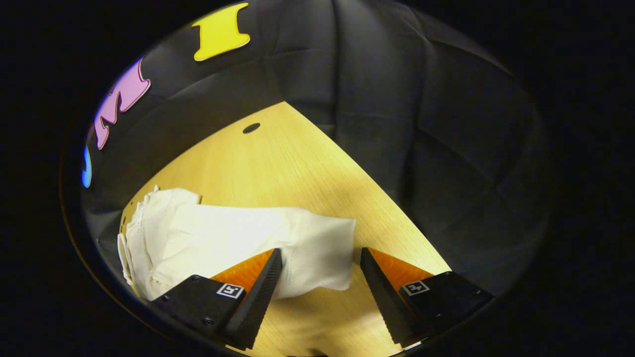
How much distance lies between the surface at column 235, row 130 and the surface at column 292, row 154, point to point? Around 276 millimeters.
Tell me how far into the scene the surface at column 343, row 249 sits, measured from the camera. Its depth is about 144 millimeters.
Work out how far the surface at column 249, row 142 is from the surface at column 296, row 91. Just about 313 millimeters.
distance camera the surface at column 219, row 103 Estimated at 384 millimeters.
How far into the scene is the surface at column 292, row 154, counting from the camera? Somewhere near 270 millimeters.
